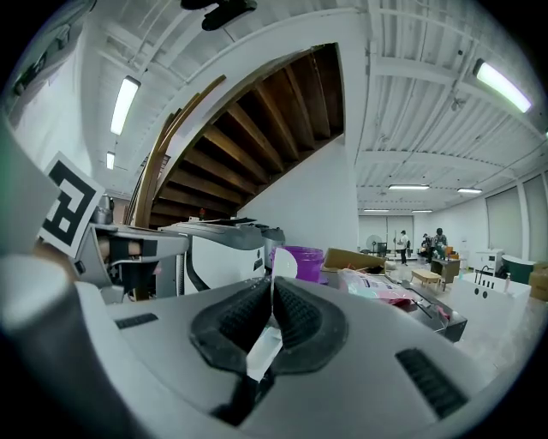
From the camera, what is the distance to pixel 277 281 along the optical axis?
9.8 centimetres

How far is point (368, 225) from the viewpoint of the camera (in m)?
4.196

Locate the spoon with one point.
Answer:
[282, 264]

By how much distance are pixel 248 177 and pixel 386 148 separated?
96.70 inches

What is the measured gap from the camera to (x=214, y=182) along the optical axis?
1.519m

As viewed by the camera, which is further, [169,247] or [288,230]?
[288,230]

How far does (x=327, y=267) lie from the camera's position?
3.550 ft

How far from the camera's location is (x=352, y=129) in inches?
50.92

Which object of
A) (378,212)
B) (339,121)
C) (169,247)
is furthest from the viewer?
(378,212)

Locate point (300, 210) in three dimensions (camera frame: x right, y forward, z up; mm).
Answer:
(376, 1745, 66)

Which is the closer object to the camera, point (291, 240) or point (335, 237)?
point (335, 237)

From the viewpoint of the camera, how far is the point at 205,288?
53.3cm

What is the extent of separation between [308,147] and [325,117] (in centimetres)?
46.7

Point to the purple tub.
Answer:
(305,261)

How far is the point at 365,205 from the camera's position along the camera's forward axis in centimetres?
379.5

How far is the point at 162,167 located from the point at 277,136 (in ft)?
4.534

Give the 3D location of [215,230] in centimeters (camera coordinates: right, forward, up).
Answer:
(-29.7, 62.7, -7.6)

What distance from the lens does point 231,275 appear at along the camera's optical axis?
1.862ft

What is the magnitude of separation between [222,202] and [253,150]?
977mm
